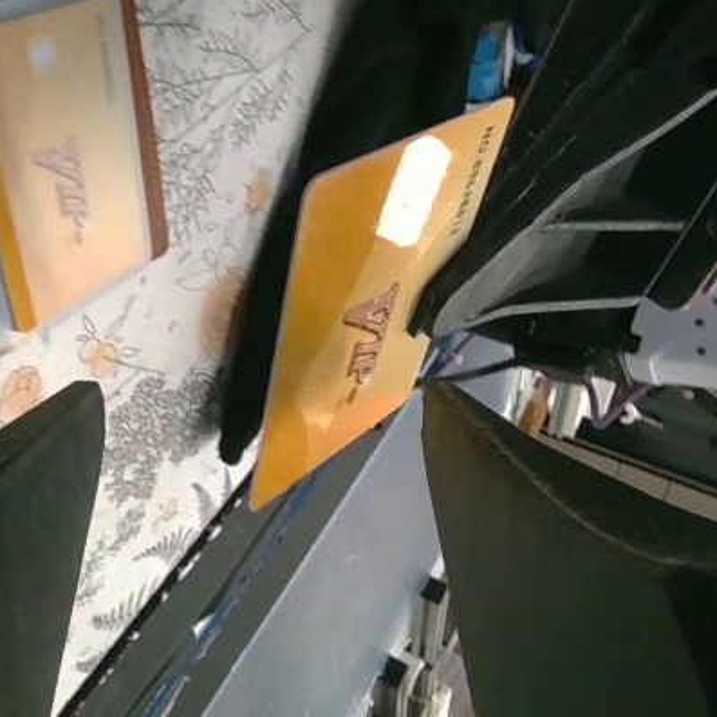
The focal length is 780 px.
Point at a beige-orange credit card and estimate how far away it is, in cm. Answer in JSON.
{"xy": [40, 65], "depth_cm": 20.2}
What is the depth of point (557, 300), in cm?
18.9
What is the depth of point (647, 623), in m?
0.06
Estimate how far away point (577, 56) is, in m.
0.17
